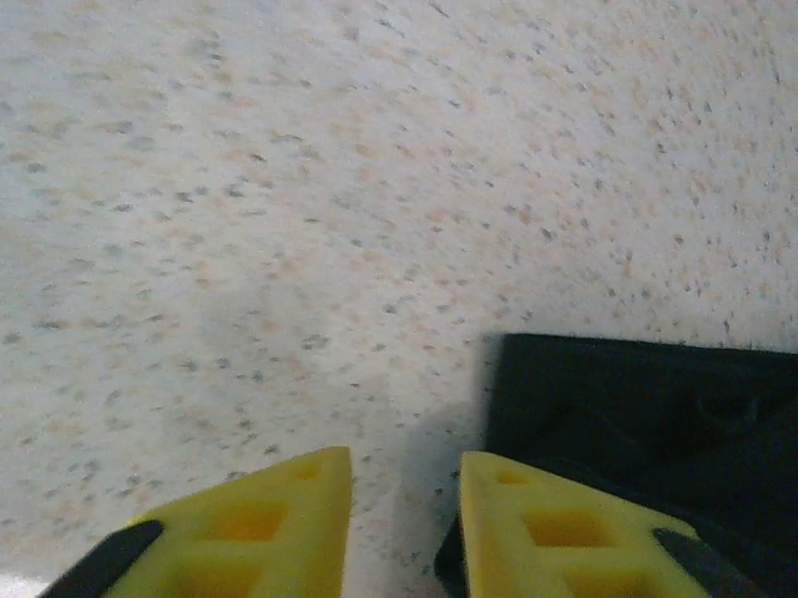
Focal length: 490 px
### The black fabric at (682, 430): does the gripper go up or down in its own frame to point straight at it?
down

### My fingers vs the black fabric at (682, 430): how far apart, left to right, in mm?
right: 82 millimetres

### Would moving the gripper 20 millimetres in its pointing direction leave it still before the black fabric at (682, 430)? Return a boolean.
true

